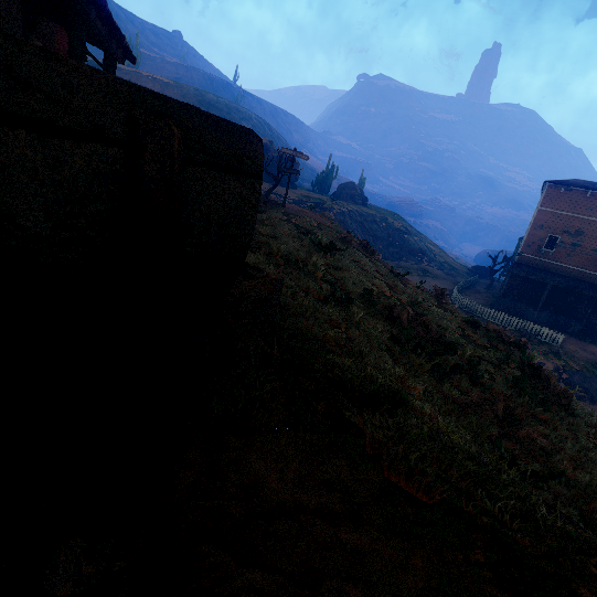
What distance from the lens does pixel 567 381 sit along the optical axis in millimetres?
21890

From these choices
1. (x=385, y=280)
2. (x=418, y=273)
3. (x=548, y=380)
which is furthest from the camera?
(x=418, y=273)

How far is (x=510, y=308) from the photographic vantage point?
3024 cm

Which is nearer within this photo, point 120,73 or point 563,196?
point 563,196

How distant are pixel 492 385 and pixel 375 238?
39.7 m

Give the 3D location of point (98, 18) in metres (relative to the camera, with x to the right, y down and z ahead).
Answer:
(-3.78, -5.33, 6.68)

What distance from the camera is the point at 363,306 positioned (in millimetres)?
7319

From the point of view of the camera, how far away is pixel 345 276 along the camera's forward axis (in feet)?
30.4

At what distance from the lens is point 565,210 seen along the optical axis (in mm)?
28454

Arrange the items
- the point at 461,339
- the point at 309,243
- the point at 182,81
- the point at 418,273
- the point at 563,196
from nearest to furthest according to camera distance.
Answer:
1. the point at 461,339
2. the point at 309,243
3. the point at 563,196
4. the point at 418,273
5. the point at 182,81

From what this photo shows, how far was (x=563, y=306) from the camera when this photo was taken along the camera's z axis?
96.8 ft

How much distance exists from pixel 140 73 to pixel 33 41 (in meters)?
61.6

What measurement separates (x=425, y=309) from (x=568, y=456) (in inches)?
209

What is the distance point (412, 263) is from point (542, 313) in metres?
17.4

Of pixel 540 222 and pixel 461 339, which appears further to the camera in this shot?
pixel 540 222

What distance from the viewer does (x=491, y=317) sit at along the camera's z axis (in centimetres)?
2770

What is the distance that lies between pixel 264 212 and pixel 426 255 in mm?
36345

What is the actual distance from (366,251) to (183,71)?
80889 millimetres

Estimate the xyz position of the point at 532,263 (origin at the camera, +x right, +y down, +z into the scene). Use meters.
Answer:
(20.29, -3.09, 30.23)

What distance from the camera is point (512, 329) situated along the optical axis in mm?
26901

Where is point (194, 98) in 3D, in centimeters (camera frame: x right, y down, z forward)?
(-1761, -3411, 5995)

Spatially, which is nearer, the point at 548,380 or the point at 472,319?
the point at 548,380

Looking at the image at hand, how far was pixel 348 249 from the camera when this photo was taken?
529 inches
